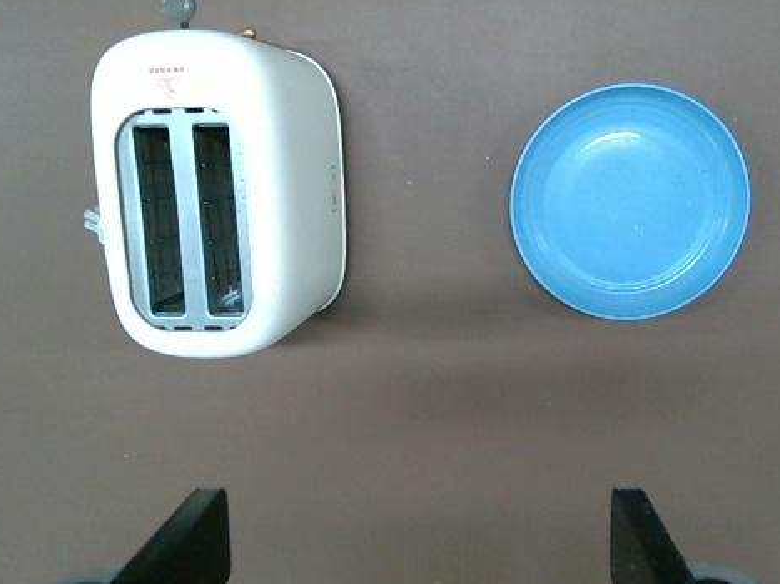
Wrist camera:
what correction lines the end effector up with the blue plate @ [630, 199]? horizontal and vertical
a) right 154 millimetres, then up 77 millimetres
b) left 154 millimetres, then up 77 millimetres
c) right 154 millimetres, then down 77 millimetres
d) left 154 millimetres, then down 77 millimetres
a)
What's the left-right separation from the fingertips to the white toaster?
a) right 160 millimetres
b) left 160 millimetres
b)
How far ahead of the fingertips, along the approach axis, is the white toaster?
a) 616 millimetres
b) 290 millimetres
b)
Along the line the hand is pointing, how far ahead of the fingertips does the blue plate lie?
a) 733 millimetres
b) 1333 millimetres
c) 221 millimetres
d) 403 millimetres
d)
Find the gripper-frame vertical offset from the pointing axis to the white toaster.
a) up 62 millimetres
b) down 62 millimetres
a)
